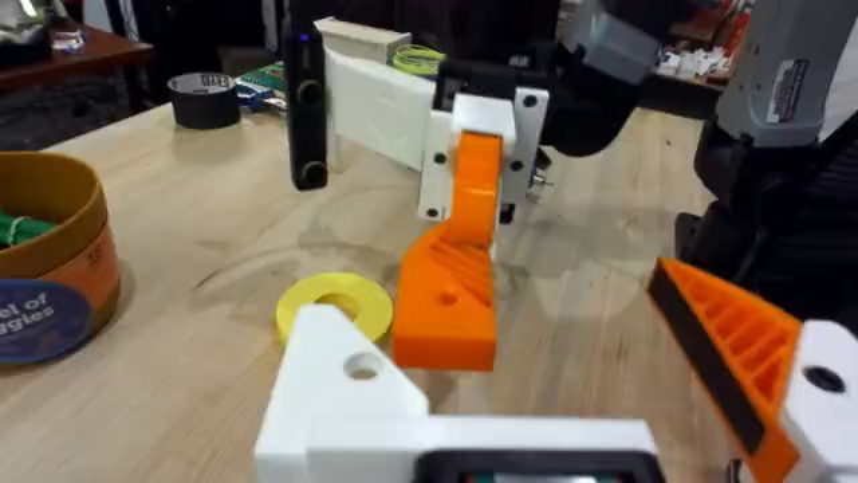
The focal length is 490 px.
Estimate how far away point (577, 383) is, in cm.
36.3
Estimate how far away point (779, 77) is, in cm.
34.5
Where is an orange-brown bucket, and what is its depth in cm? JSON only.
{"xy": [60, 267], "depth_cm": 29.9}
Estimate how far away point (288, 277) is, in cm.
42.6
